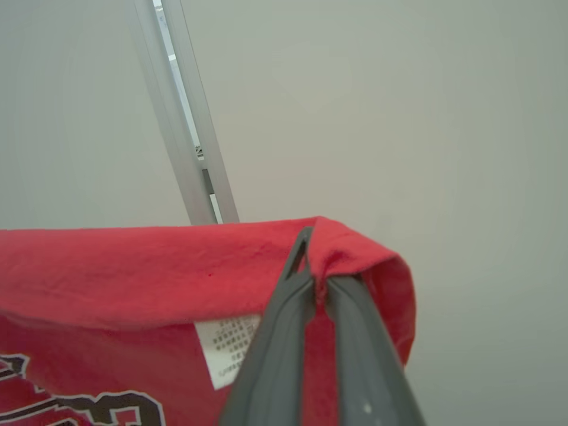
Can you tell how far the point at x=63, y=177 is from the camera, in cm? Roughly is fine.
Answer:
54 cm
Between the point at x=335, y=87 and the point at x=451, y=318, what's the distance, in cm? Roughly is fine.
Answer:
39 cm
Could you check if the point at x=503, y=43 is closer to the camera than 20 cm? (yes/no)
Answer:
No
